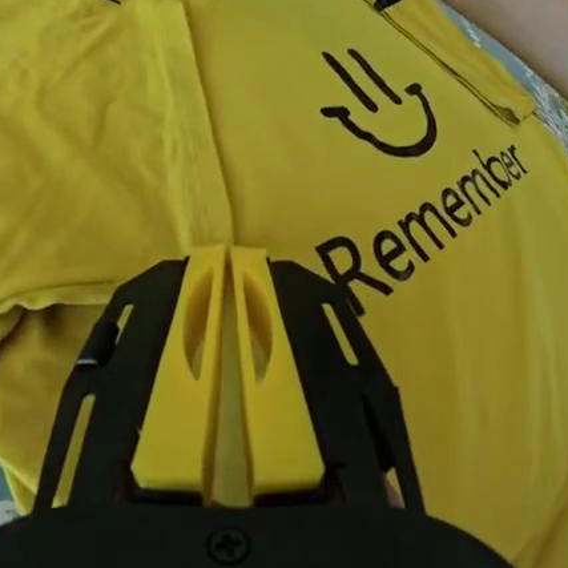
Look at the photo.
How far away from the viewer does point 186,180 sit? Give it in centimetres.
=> About 19.4 centimetres.
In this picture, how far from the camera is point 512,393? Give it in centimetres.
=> Roughly 24.3 centimetres.
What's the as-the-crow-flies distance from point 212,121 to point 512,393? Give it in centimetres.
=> Best guess: 28.2 centimetres.
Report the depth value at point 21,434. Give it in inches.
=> I'd estimate 4.6 inches.
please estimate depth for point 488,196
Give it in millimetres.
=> The camera is 308 millimetres from point 488,196.
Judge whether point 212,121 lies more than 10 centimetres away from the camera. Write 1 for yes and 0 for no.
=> 1
